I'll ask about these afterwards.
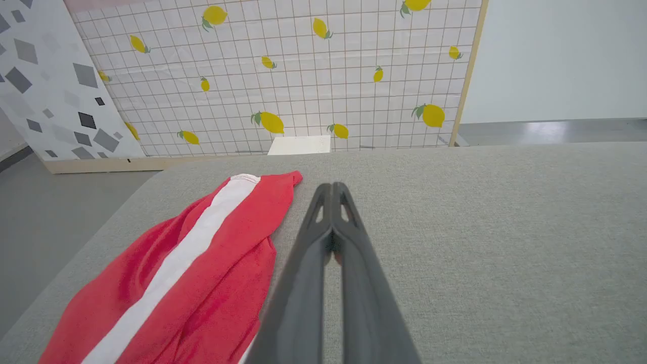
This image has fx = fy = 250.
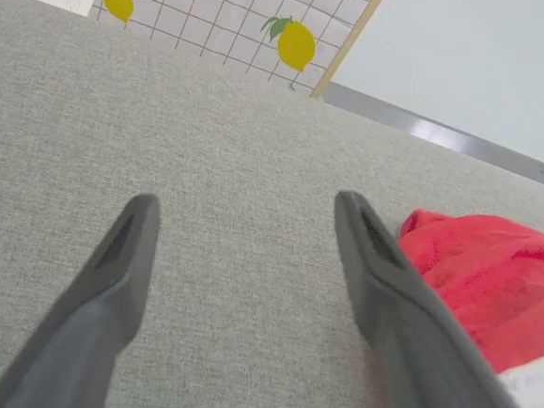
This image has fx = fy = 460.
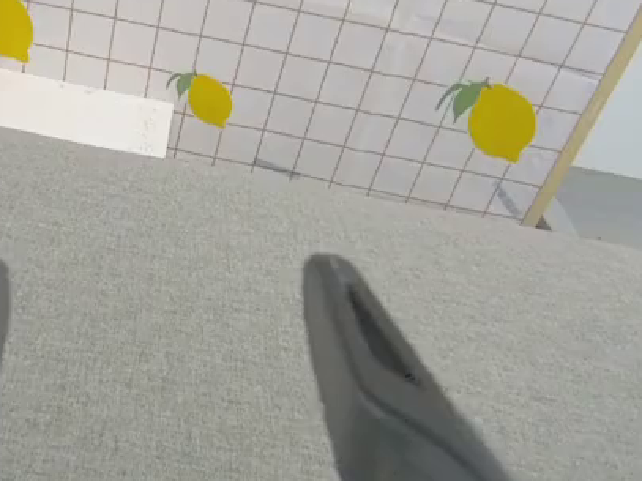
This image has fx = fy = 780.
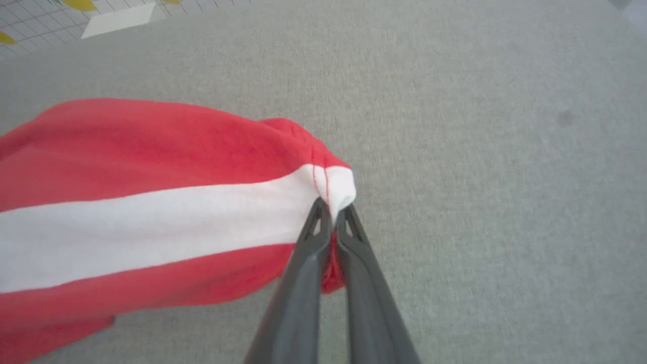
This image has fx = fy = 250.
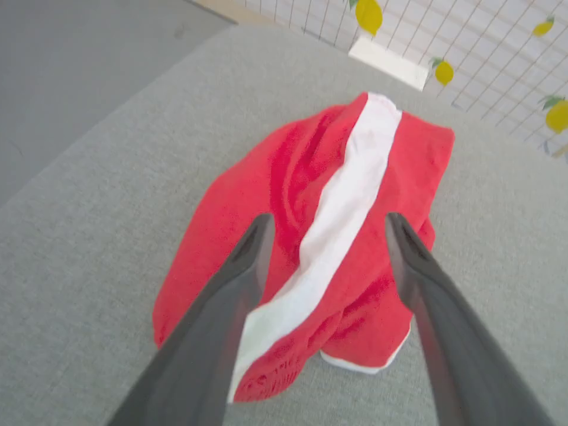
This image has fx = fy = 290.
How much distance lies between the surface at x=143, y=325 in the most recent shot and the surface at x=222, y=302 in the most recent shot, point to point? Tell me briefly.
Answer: It comes to 5 inches.
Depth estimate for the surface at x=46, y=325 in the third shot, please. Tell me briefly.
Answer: Approximately 11 inches.
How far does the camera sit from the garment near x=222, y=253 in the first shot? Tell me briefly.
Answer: That's 8 inches.
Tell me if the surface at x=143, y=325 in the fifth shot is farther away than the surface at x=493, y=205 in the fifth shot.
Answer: no
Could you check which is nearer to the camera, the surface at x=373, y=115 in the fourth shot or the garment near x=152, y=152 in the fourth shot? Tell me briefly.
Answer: It's the garment near x=152, y=152 in the fourth shot.
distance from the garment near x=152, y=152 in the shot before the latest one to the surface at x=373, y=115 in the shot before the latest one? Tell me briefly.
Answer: 6 inches
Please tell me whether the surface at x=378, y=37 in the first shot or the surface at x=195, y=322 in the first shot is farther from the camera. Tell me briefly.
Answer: Looks like the surface at x=378, y=37 in the first shot.
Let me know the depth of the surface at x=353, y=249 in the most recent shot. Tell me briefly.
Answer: I'd estimate 6 inches.
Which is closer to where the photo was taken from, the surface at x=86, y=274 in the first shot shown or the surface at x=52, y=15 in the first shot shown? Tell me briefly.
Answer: The surface at x=86, y=274 in the first shot shown is closer to the camera.
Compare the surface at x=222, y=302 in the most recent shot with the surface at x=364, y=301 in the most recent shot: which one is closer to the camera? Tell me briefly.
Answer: Looks like the surface at x=222, y=302 in the most recent shot.
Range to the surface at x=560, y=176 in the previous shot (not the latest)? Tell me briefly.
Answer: Somewhere near 6 inches.
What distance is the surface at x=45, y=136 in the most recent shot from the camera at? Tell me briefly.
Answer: About 26 inches from the camera.
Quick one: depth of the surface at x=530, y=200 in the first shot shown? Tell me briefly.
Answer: The camera is 11 inches from the surface at x=530, y=200 in the first shot shown.
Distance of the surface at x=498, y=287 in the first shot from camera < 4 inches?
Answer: no
